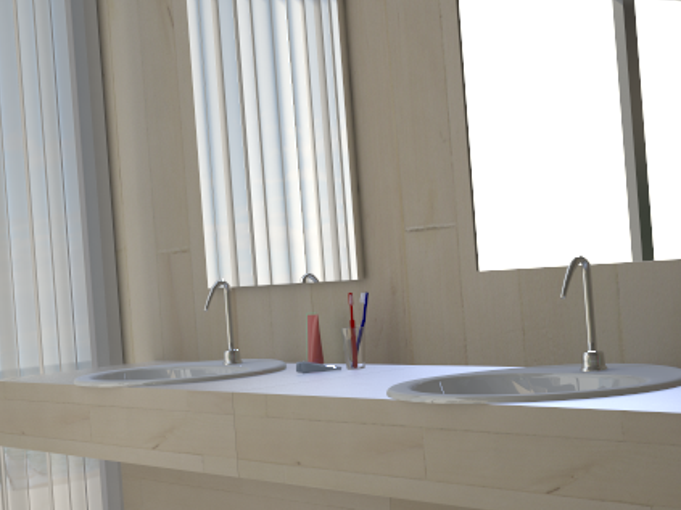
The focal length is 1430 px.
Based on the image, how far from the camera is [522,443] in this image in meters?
2.28

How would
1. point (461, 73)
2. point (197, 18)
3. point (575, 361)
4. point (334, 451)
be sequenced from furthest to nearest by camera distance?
point (197, 18)
point (461, 73)
point (575, 361)
point (334, 451)

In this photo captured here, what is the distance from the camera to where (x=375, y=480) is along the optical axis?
2.57m

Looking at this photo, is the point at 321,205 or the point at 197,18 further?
the point at 197,18

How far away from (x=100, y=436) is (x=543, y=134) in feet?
4.19

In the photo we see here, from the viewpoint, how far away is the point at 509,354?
3039 millimetres

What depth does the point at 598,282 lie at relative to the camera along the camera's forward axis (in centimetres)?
284

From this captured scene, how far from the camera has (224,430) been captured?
2.95 m

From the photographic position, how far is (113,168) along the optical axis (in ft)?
14.2

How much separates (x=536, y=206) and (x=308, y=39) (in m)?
0.84

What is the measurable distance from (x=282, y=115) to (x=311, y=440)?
3.69ft

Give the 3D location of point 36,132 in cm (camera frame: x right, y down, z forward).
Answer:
(-88, -35, 409)

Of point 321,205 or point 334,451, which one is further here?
point 321,205

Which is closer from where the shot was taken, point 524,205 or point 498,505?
point 498,505

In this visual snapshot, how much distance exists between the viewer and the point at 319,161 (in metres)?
3.48

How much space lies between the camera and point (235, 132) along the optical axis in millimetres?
3757

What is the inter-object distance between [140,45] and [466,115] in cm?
139

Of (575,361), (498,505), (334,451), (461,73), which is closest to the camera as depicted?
(498,505)

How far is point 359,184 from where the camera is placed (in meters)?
3.40

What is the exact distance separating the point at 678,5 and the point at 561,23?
0.29 m

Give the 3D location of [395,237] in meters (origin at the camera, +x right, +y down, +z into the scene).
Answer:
(0.13, -0.04, 3.31)

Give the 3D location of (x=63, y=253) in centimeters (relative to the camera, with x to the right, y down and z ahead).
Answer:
(-80, 0, 411)

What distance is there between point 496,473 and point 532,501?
3.4 inches
